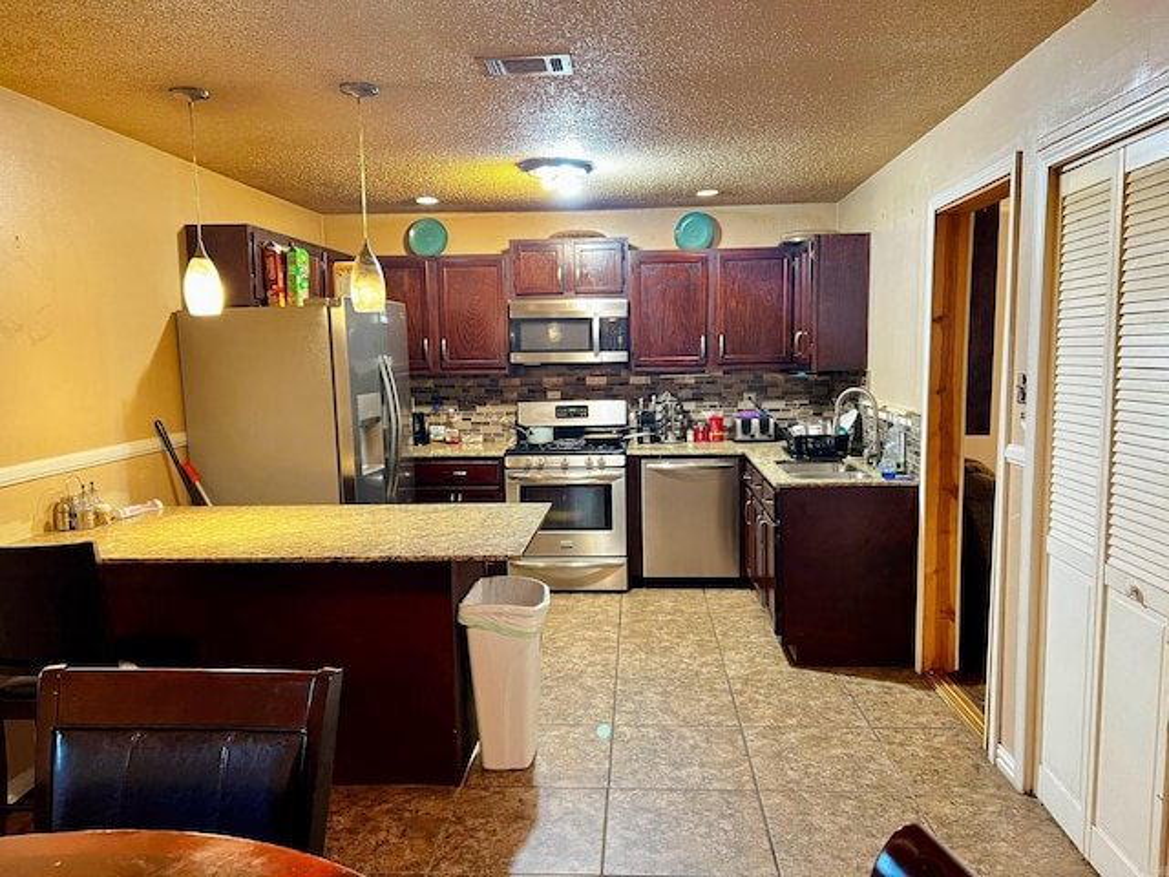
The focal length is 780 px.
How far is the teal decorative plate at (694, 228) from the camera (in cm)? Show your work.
Opposite edges: (673, 231), (715, 231)
True size ≈ 27.3 cm
Apparent size = 715 − 673 = 42 px
Distance from the camera = focal length × true size ÷ apparent size = 780 × 27.3 ÷ 42 = 507.0 cm
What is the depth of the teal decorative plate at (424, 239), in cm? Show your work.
Opposite edges: (404, 237), (449, 237)
True size ≈ 29.8 cm
Apparent size = 449 − 404 = 45 px
Distance from the camera = focal length × true size ÷ apparent size = 780 × 29.8 ÷ 45 = 516.5 cm
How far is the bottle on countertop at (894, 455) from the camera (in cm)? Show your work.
Opposite edges: (893, 425), (891, 479)
True size ≈ 26.1 cm
Apparent size = √((893 − 891)² + (479 − 425)²) = 54 px
Distance from the camera = focal length × true size ÷ apparent size = 780 × 26.1 ÷ 54 = 377.0 cm
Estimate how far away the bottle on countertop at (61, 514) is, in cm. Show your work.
Opposite edges: (61, 497), (61, 532)
True size ≈ 12.4 cm
Apparent size = 532 − 497 = 35 px
Distance from the camera = focal length × true size ÷ apparent size = 780 × 12.4 ÷ 35 = 276.3 cm
